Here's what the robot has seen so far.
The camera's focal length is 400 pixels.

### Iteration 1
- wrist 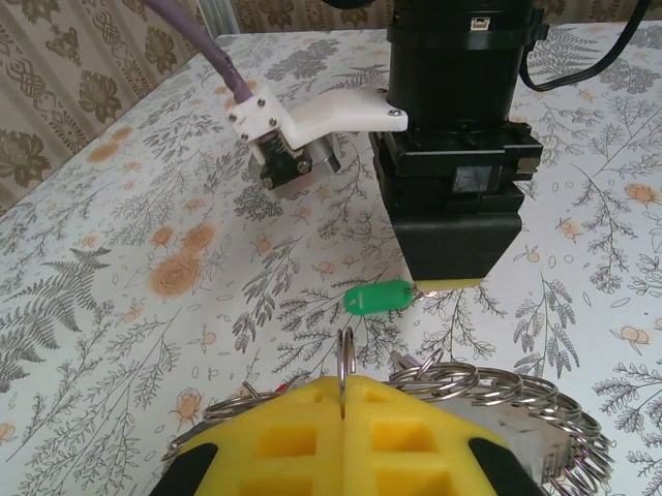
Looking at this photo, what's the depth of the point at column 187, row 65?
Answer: 64 cm

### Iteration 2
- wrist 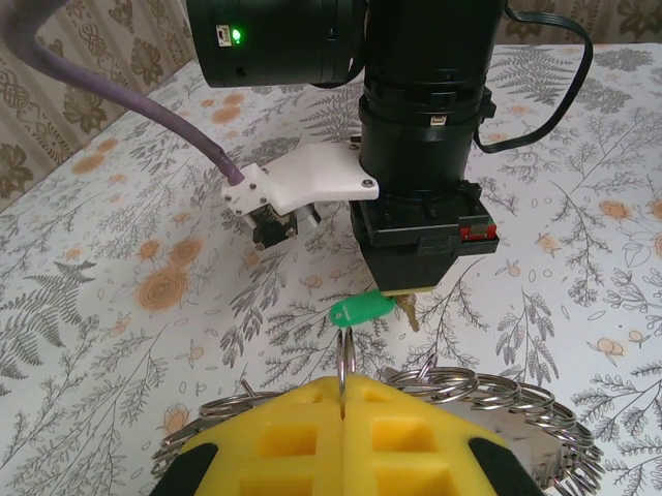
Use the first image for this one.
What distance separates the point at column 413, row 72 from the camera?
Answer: 16 cm

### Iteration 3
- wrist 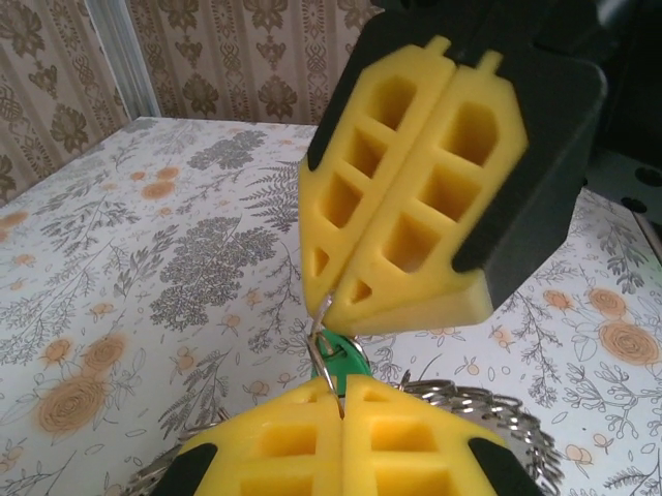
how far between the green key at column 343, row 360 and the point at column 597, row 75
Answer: 8 cm
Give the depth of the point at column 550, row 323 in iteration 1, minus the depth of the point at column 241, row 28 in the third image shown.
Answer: -36 cm
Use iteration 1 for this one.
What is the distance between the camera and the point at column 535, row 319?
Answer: 25 cm
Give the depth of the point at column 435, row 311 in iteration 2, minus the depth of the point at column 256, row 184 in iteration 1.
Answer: -12 cm
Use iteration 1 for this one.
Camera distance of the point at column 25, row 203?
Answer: 46 cm
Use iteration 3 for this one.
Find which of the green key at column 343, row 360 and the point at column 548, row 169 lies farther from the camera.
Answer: the green key at column 343, row 360
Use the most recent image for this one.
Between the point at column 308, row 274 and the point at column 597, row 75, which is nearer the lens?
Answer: the point at column 597, row 75
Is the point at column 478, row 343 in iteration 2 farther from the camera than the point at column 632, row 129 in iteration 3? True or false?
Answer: true
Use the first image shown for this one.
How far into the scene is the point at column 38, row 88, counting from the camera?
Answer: 50 cm
